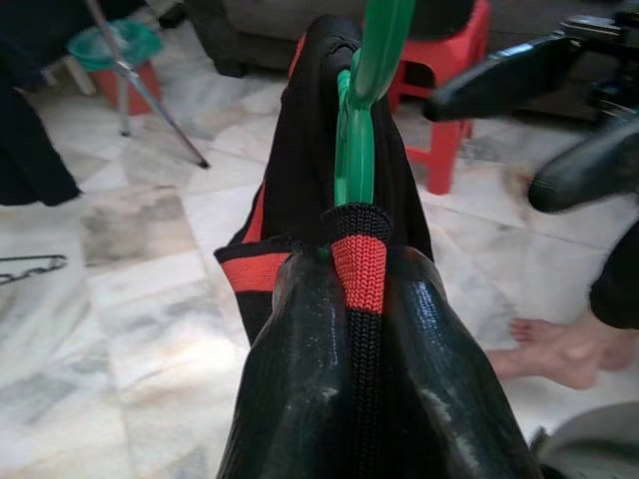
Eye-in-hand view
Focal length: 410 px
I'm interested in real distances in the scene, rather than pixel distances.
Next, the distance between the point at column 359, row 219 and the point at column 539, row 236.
Just about 118.4 centimeters.
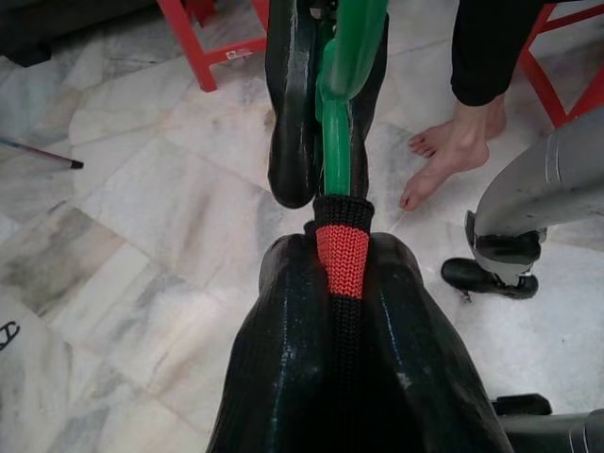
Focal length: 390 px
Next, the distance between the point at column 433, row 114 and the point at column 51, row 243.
Just about 114.7 centimeters.
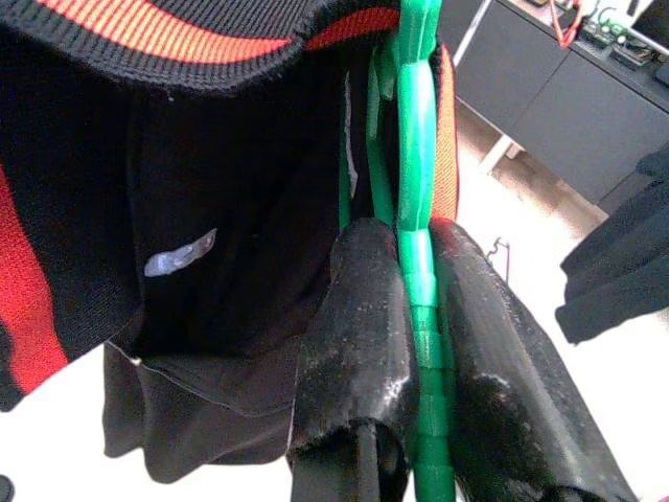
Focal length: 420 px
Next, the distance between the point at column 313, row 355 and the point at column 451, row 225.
Just about 4.0 centimeters.
